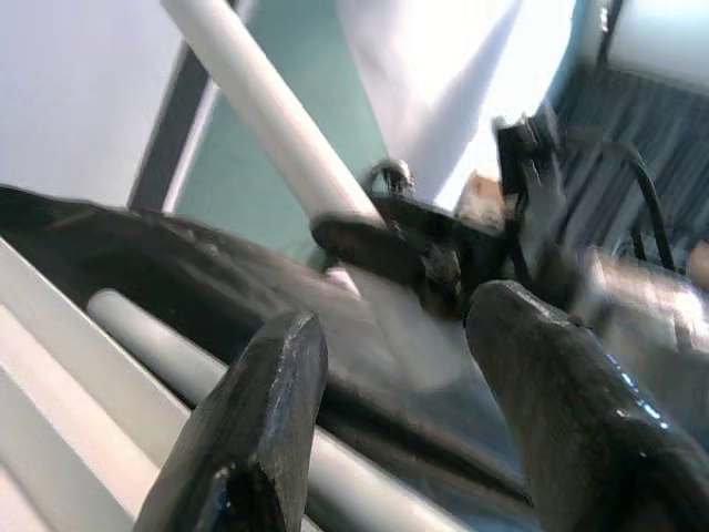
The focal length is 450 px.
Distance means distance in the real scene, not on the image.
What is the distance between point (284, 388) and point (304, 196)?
0.186 meters

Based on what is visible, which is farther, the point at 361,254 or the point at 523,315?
the point at 361,254

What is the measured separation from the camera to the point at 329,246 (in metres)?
0.239

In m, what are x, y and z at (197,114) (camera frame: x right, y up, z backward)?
(-0.278, 0.255, -0.756)

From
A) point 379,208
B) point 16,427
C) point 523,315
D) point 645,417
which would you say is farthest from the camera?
point 379,208

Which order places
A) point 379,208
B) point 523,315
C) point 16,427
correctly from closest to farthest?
point 523,315 → point 16,427 → point 379,208

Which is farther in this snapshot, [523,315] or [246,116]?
[246,116]

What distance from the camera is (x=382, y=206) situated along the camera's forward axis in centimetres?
24.0

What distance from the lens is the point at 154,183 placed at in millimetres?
737

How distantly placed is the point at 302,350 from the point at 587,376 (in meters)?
0.046

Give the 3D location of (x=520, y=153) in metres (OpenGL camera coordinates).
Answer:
(0.071, 0.050, -0.200)

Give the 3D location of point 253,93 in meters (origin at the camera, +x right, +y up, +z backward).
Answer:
(-0.061, 0.096, -0.251)

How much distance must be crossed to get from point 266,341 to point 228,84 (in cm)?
22.2

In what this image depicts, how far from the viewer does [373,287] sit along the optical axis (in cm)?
22.9

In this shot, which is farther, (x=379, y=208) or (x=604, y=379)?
(x=379, y=208)

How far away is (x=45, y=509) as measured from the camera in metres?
0.153

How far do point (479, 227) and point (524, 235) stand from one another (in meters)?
0.020

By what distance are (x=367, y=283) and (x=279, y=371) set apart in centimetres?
16.2

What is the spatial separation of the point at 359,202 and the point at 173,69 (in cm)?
58.9

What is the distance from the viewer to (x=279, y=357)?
0.237 ft

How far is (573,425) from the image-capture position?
2.47 inches

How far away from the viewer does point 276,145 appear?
24.8 centimetres

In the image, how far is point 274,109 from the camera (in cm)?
24.8
